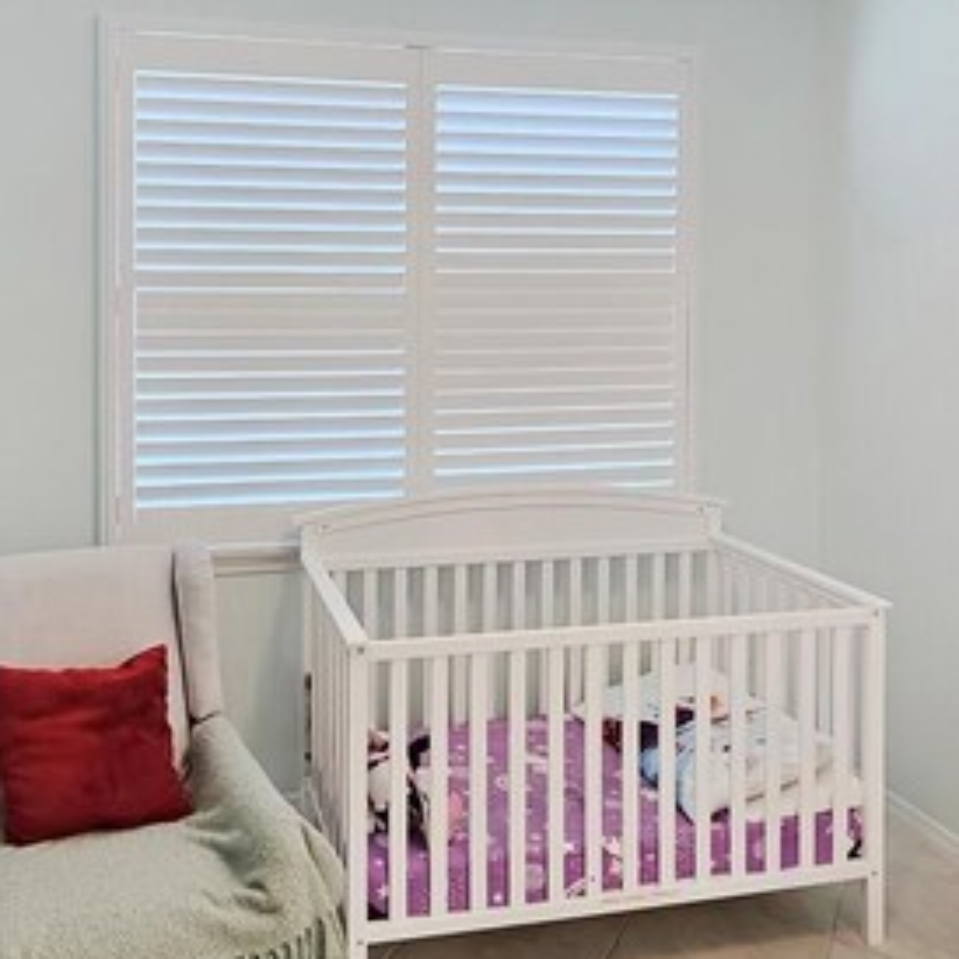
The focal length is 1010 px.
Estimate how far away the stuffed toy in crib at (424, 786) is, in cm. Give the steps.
Edge pixels: (425, 732), (425, 842)
Real size ≈ 24.4 cm
Apparent size = 842 - 732 = 110 px
Distance = focal length · real size / apparent size = 1010 · 24.4 / 110 = 224.0 cm
